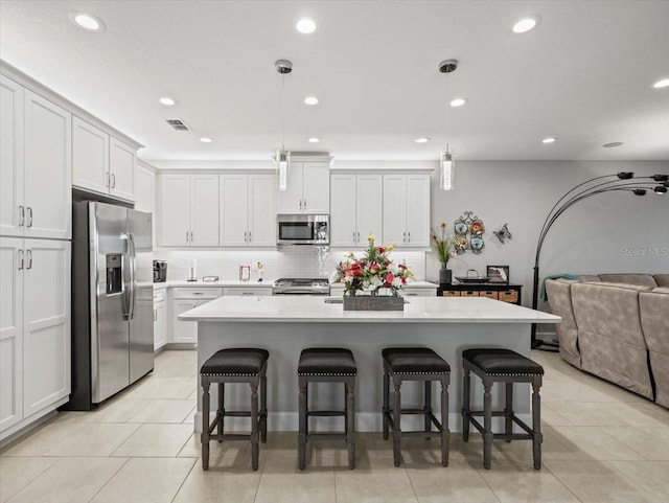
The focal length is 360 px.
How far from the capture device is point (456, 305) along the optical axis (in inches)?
114

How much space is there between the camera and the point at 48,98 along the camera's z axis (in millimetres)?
2750

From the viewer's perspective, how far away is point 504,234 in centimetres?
559

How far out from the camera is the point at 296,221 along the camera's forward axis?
5.13 metres

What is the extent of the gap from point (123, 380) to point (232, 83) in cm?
286

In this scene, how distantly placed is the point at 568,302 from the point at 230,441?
3838mm

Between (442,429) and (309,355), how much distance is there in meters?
0.93

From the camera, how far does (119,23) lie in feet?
7.34

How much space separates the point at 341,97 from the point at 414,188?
231 cm

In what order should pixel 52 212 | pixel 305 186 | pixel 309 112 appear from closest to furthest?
1. pixel 52 212
2. pixel 309 112
3. pixel 305 186

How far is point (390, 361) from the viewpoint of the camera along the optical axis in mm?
2354

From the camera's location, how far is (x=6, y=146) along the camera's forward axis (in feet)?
7.98

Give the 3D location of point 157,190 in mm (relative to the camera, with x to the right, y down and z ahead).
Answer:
(-2549, -872, 5250)

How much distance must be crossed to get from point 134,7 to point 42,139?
132cm

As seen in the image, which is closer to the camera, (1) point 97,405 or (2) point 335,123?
(1) point 97,405

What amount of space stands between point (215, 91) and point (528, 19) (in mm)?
2411

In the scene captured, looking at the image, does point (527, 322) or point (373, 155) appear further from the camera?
point (373, 155)

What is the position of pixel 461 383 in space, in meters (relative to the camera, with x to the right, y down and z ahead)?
(0.95, 0.99, 2.73)

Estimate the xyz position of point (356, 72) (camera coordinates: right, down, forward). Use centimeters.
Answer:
(18, -139, 285)

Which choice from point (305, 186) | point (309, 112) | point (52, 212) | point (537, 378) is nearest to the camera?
point (537, 378)

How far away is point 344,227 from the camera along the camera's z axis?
17.3 feet

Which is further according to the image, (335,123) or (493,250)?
(493,250)

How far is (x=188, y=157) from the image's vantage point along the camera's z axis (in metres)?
5.44
